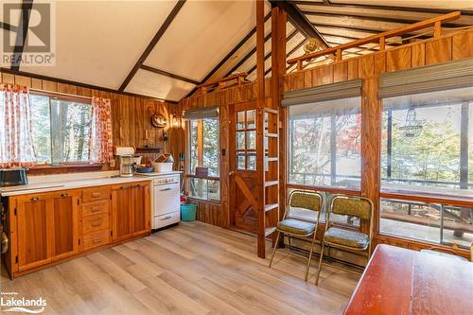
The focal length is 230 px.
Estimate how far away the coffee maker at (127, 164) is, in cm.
388.3
